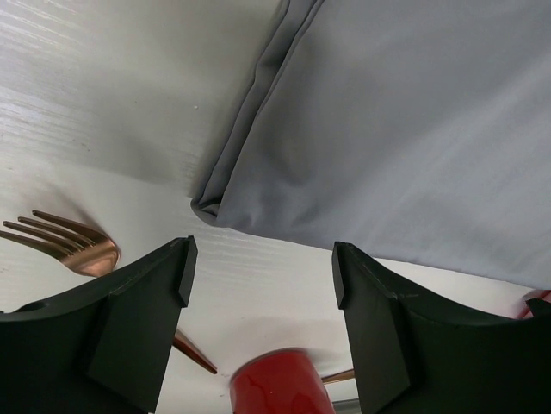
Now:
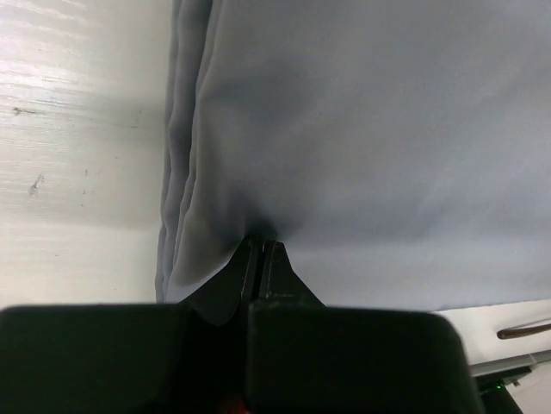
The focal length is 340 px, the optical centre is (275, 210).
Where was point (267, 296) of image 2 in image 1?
on the gripper
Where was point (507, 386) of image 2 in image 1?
out of view
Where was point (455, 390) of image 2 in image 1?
on the gripper
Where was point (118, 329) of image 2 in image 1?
on the gripper
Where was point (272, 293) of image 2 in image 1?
on the gripper
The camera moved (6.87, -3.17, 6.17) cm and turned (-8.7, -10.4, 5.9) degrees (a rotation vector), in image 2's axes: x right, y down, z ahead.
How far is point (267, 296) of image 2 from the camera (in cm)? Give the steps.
Match in image 1: it moves with the camera, so can't triangulate
Depth by eye ≈ 8.6 cm
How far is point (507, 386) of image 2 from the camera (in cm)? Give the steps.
Match in image 1: out of view, so can't triangulate
Depth by eye ≈ 58.7 cm
